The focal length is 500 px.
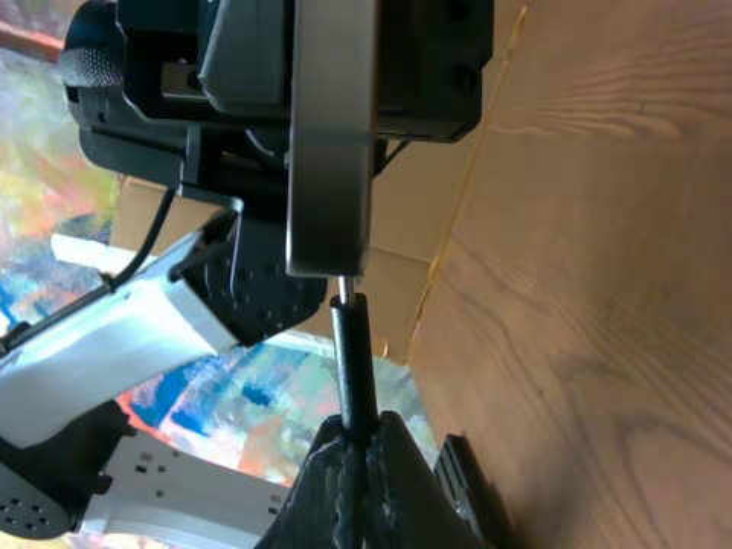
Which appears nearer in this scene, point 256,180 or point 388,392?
point 256,180

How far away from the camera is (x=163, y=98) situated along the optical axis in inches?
5.67

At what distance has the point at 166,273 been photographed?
0.26 m

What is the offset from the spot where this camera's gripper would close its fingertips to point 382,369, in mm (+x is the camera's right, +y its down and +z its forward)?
(35, 159, 914)

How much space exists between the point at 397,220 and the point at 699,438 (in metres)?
0.67

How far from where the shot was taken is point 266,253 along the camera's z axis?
9.33 inches

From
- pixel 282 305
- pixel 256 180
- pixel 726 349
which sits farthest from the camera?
pixel 726 349

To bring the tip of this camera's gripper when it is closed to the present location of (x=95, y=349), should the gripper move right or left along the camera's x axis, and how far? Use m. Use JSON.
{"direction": "left", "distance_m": 0.156}

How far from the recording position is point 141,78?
142mm

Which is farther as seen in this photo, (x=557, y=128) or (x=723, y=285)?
(x=557, y=128)

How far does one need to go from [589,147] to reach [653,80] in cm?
8.9

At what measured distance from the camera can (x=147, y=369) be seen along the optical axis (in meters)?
0.29

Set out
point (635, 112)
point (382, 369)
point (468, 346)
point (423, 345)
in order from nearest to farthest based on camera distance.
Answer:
1. point (635, 112)
2. point (468, 346)
3. point (423, 345)
4. point (382, 369)

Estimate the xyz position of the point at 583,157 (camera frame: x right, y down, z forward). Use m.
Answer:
(0.227, -0.122, 0.522)

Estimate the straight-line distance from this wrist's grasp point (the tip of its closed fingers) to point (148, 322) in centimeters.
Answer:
21.0

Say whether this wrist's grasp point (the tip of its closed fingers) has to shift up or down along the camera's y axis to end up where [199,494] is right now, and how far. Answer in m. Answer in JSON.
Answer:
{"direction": "down", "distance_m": 0.135}

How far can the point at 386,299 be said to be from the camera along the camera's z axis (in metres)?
0.96

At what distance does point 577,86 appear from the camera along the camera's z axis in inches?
22.71

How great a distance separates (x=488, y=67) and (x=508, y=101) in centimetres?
11.4

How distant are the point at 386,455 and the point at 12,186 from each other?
100.5 centimetres

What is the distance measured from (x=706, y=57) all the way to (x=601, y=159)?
4.81 inches

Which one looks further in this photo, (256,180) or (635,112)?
(635,112)

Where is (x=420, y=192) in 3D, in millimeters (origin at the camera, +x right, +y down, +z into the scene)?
(99, -150, 914)

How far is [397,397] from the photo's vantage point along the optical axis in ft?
3.35

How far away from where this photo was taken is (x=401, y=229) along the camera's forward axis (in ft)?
3.04

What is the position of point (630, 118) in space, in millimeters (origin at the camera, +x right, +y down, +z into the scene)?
(241, -143, 456)

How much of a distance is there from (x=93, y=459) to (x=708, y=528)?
395mm
